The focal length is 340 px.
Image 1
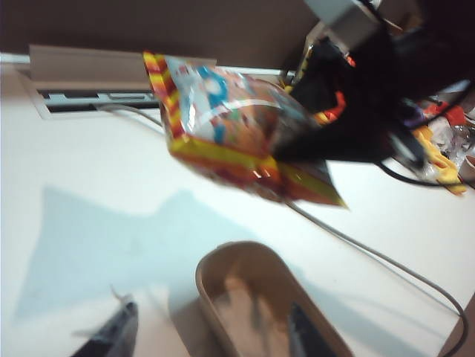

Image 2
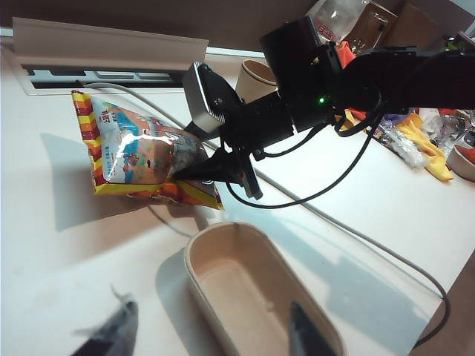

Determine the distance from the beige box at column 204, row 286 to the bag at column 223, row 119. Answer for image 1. 19.9 cm
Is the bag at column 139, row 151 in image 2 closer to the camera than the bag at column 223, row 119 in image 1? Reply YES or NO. NO
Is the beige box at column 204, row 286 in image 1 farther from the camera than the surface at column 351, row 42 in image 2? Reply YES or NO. NO
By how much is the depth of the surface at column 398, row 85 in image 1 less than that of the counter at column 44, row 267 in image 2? 5.5 cm
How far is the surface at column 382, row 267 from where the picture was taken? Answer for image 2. 51.6 cm
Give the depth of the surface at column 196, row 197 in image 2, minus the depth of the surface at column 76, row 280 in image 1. 6.7 cm
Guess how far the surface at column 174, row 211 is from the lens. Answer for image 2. 42.2 cm
